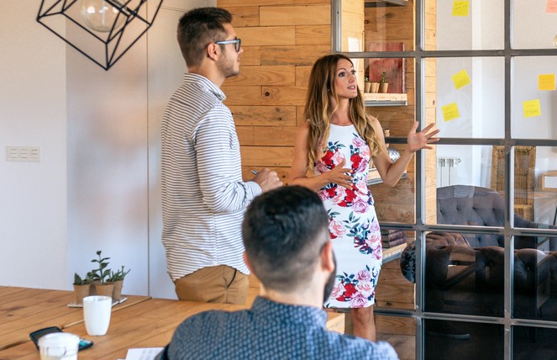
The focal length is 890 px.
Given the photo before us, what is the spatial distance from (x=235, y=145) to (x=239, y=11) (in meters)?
1.78

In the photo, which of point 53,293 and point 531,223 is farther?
point 531,223

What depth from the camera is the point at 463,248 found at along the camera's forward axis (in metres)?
3.99

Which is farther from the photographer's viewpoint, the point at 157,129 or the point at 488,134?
the point at 157,129

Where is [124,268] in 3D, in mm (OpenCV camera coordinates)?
(-961, 556, 5733)

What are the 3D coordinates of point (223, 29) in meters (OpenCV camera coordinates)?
(-0.18, -0.50, 2.96)

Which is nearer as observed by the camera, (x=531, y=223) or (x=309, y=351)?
(x=309, y=351)

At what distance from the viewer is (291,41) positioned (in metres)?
4.30

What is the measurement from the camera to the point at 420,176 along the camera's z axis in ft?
13.3

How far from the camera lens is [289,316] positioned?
141 centimetres

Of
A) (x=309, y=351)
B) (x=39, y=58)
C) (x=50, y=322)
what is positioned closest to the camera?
(x=309, y=351)

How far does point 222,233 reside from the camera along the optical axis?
278 centimetres

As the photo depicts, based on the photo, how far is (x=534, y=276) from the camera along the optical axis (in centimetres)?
384

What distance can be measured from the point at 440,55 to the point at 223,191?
1708 millimetres

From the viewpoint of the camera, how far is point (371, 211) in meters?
3.62

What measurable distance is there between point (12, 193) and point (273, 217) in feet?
13.7

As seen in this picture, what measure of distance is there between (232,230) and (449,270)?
154cm

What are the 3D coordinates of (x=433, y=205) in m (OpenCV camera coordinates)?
(0.71, 0.12, 4.04)

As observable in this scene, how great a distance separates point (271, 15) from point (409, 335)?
5.48 ft

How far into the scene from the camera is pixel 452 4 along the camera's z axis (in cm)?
395

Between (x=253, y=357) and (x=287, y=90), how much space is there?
3005 millimetres

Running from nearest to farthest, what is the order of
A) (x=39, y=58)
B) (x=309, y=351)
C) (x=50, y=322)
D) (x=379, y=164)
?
(x=309, y=351) → (x=50, y=322) → (x=379, y=164) → (x=39, y=58)

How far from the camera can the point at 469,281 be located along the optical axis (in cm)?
398
